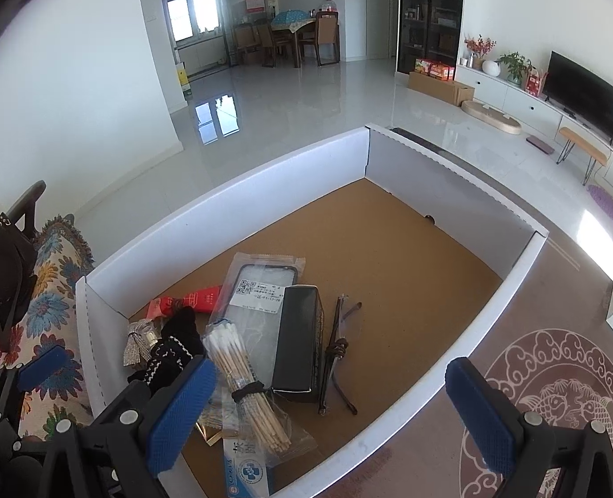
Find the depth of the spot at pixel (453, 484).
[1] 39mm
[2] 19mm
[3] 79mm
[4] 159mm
[4]
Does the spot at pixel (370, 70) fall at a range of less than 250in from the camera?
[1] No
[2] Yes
[2]
